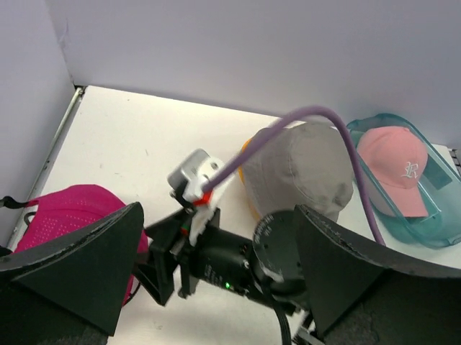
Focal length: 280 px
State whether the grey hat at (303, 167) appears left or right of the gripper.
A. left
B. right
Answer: B
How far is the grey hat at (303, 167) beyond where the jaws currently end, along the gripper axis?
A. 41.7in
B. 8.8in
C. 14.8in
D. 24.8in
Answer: B
